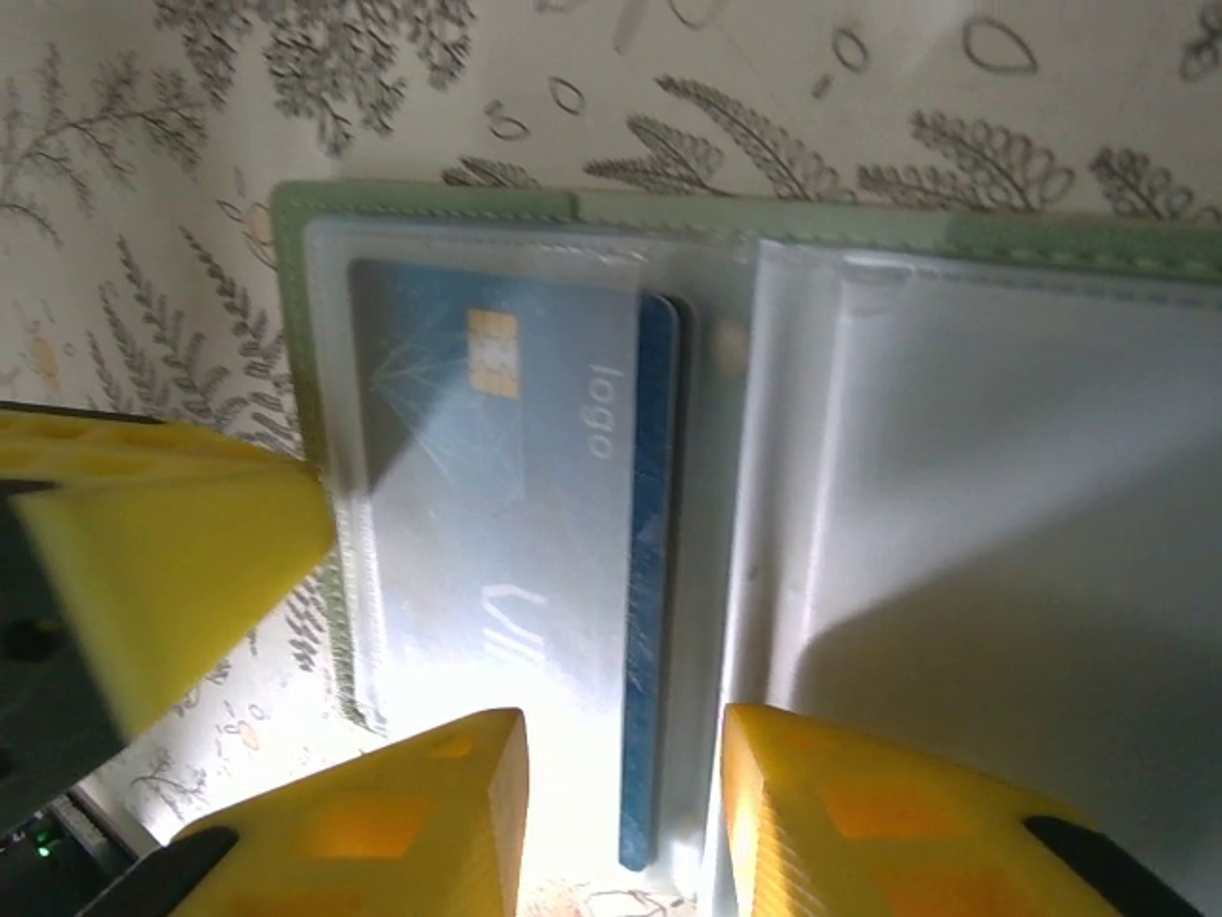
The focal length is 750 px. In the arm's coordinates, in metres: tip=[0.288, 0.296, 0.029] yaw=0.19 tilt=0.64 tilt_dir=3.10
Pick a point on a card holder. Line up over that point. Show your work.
Card holder: at (944, 425)
Going straight down, the gripper lands at: (655, 713)
Error right in the image: about 0.031 m
Error up in the image: about 0.043 m
Image right, in the arm's axes = (cos(yaw), sin(yaw)) = (cos(0.19), sin(0.19)) = (0.982, 0.189)
Image up, in the arm's axes = (-sin(yaw), cos(yaw)) = (-0.189, 0.982)
Move = error right * image right + error up * image up = 0.031 * (0.982, 0.189) + 0.043 * (-0.189, 0.982) = (0.022, 0.048) m
Target = tip + move = (0.288, 0.296) + (0.022, 0.048) = (0.310, 0.344) m
Length of the move = sqrt(0.022^2 + 0.048^2) = 0.053 m
Lined up before the move (within 0.02 m)? 0.053 >= 0.02, so no
